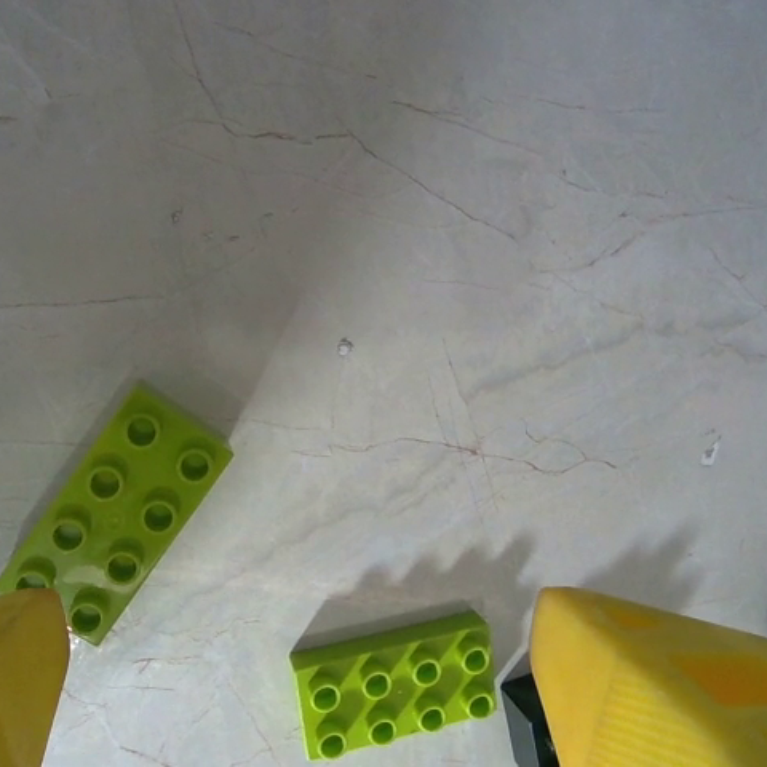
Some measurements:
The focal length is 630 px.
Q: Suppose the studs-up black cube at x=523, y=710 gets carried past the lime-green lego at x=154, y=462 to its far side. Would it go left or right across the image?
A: left
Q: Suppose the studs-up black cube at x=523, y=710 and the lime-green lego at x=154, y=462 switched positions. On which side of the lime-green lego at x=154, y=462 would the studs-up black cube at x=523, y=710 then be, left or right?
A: left
